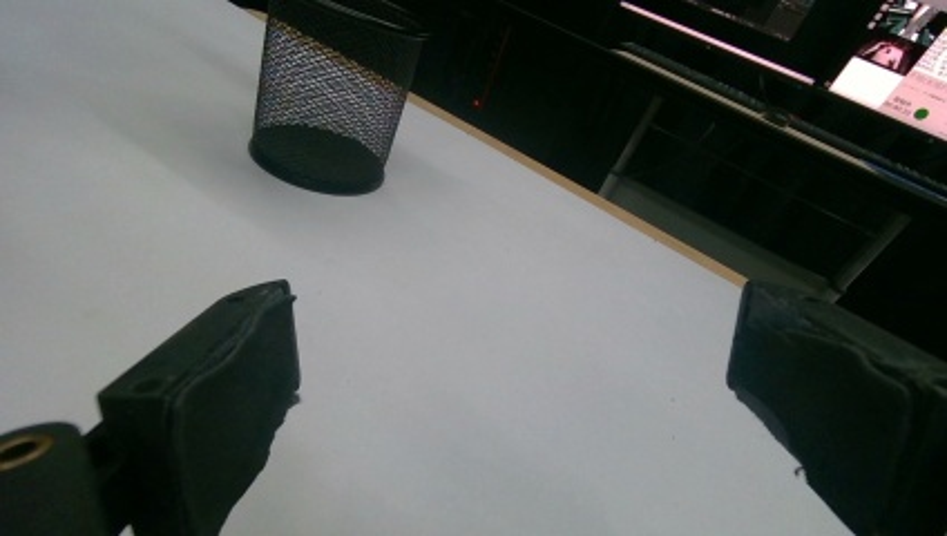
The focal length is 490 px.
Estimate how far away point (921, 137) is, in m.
1.288
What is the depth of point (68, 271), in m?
0.172
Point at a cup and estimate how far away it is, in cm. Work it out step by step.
Location: (333, 101)
Edge pixels: (260, 86), (404, 104)
Size in pixels = sqrt((404 - 260)^2 + (104 - 86)^2) = 145 px
Physical size: about 7.8 cm
Depth = focal length * physical size / size in pixels = 490 * 7.8 / 145 = 26.4 cm
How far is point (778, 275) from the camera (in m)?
1.577
